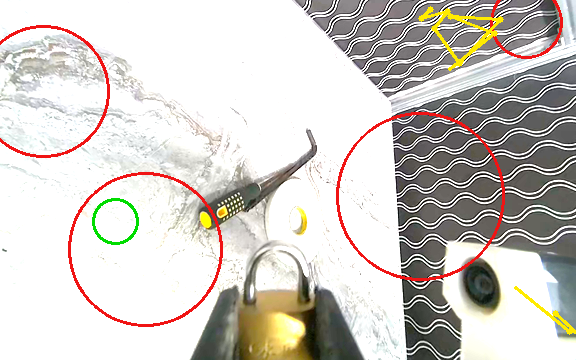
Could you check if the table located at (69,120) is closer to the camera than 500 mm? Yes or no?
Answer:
Yes.
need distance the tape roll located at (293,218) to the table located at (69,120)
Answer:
Around 308 mm.
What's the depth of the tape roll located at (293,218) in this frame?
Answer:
Around 464 mm.
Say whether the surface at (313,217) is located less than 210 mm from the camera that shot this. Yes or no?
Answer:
No.
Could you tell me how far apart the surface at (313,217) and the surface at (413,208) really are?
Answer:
Around 401 mm.
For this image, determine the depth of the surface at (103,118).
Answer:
Around 285 mm.
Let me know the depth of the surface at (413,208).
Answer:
Around 779 mm.
